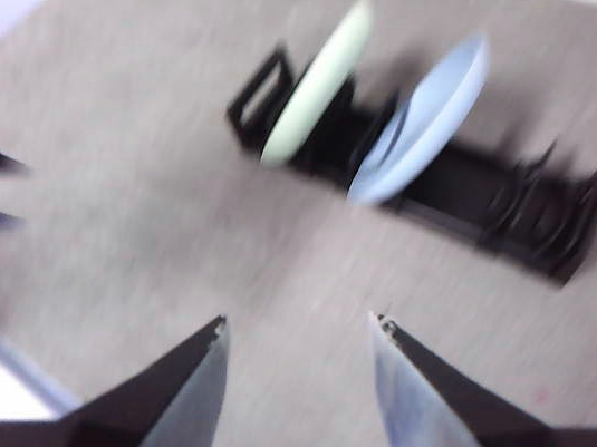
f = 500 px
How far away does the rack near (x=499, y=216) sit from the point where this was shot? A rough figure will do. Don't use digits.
fifty-three centimetres
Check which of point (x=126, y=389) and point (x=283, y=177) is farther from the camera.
point (x=283, y=177)
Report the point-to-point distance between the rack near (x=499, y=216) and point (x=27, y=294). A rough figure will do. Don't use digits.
fifty-four centimetres
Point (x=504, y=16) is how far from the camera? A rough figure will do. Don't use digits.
sixty-eight centimetres
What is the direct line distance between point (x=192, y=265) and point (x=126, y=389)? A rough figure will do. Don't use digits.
fifty centimetres
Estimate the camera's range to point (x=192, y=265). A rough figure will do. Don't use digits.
fifty-eight centimetres
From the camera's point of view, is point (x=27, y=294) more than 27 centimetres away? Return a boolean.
true
